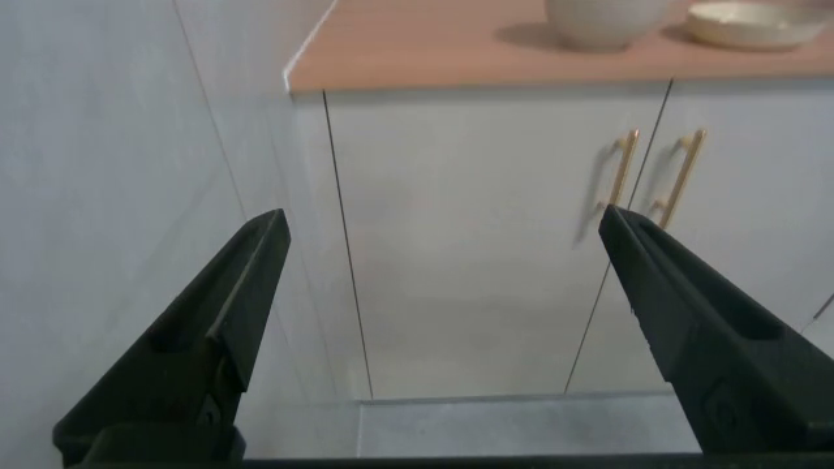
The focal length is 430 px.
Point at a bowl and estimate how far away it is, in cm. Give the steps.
Location: (606, 20)
Opposite edges: (549, 26), (660, 26)
Span in the image = 660 − 549 = 111 px
True span ≈ 11.6 cm
Distance = focal length × true span ÷ span in the image = 430 × 11.6 ÷ 111 = 44.9 cm
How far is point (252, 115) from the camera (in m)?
0.346
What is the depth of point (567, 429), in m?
0.906
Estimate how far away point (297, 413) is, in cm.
44.1
